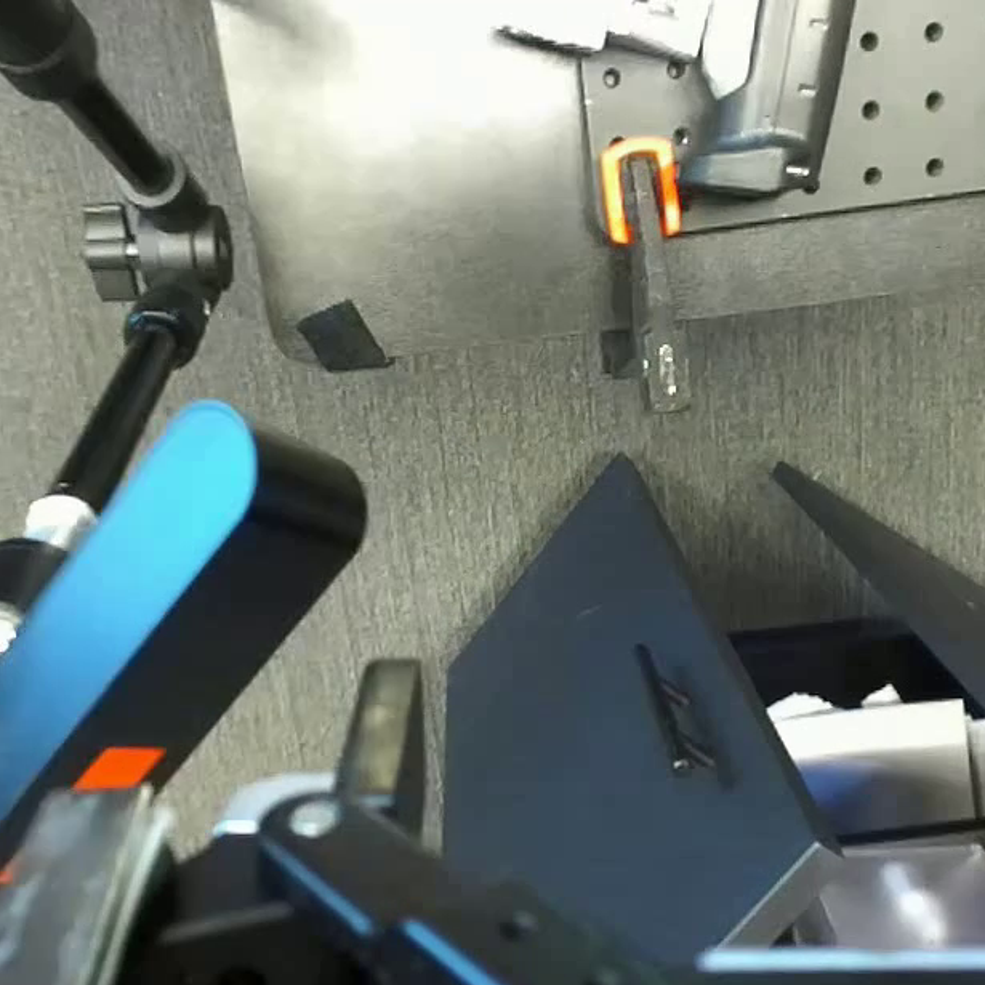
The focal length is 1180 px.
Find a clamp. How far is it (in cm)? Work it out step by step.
Pixel: (641, 181)
Opposite edges: (633, 139), (649, 409)
Size in pixels = √((649 - 633)² + (409 - 139)²) = 270 px
True size ≈ 10.9 cm
Depth = focal length · true size / size in pixels = 1180 · 10.9 / 270 = 47.6 cm
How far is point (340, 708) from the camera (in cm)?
142.2
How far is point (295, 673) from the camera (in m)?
1.40
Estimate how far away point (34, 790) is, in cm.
24.0
